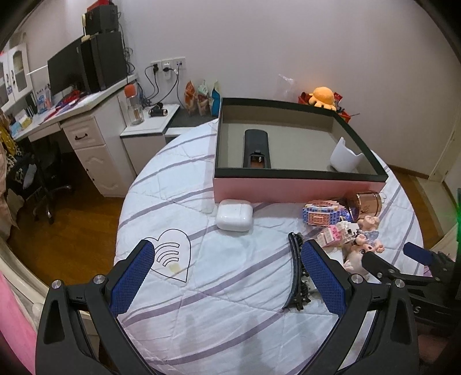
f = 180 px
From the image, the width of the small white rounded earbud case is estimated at 1.6 inches.
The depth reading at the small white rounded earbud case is 8.1 inches.
